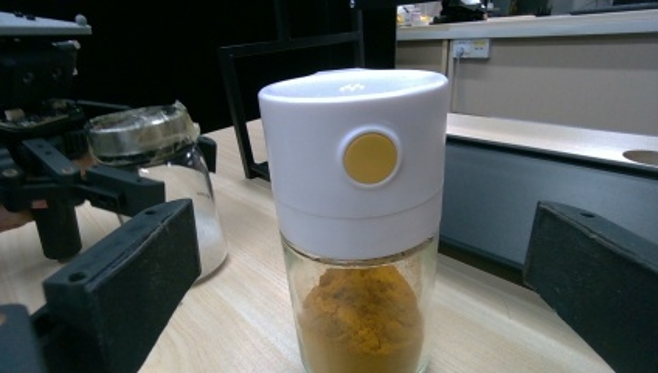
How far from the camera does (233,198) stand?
335 mm

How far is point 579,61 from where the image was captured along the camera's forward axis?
1.272 metres

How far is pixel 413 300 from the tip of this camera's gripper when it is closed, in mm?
40

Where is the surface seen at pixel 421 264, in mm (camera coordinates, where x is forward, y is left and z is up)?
(114, -31, -27)

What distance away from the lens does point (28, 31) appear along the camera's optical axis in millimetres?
211

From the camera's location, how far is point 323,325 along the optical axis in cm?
12.1

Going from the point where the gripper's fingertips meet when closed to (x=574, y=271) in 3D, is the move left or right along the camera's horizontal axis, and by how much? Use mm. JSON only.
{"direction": "right", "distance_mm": 45}

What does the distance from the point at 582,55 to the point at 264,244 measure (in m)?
1.516

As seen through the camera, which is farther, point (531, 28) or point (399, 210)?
point (531, 28)

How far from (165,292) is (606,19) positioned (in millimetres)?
1617

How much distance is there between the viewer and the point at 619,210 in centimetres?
26.0

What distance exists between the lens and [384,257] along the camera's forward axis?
10.4 centimetres

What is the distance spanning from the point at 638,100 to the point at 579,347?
4.877 ft

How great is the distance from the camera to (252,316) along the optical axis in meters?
0.194

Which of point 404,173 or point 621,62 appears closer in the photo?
point 404,173

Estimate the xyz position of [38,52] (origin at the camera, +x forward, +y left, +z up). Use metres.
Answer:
(0.222, 0.193, 0.089)

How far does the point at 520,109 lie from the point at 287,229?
5.409ft

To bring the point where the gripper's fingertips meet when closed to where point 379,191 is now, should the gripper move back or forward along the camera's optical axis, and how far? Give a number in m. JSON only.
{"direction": "back", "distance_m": 0.019}

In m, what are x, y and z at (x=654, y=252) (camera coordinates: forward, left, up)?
(0.063, -0.061, -0.012)

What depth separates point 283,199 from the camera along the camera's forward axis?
106mm

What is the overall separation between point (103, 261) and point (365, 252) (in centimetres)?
6.7

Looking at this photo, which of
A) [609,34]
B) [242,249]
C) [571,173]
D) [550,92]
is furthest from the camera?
[550,92]

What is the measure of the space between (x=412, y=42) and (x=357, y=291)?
1.826 m

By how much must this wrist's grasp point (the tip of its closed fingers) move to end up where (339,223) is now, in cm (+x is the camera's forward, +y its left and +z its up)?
(-1.4, 0.6, -0.4)

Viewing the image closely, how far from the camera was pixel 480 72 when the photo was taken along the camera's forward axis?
1.531 metres

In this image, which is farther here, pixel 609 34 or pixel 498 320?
pixel 609 34

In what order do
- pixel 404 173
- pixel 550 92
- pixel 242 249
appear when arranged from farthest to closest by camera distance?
pixel 550 92, pixel 242 249, pixel 404 173
